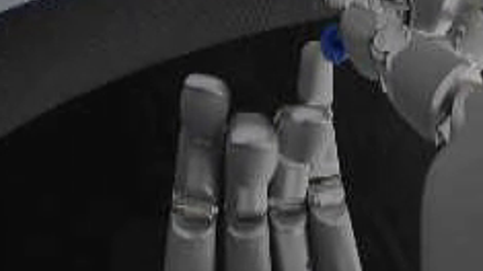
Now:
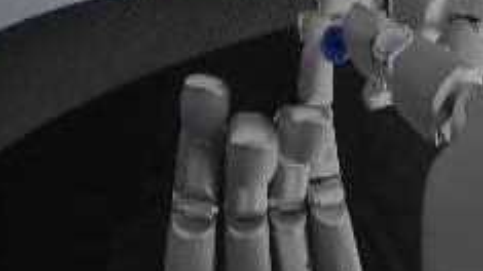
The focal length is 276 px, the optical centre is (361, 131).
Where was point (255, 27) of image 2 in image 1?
[274, 19]
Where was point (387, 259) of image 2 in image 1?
[394, 255]
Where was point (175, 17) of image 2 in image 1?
[201, 3]
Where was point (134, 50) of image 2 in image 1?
[159, 34]
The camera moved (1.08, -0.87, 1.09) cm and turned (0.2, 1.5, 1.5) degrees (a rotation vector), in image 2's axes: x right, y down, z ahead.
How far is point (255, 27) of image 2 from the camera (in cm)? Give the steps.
Same point in image 1: (274, 19)
Lens distortion: too large to triangulate
Depth ≈ 40.1 cm
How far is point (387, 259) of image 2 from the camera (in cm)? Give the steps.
Same point in image 1: (394, 255)
Lens distortion: too large to triangulate
Depth ≈ 87.4 cm
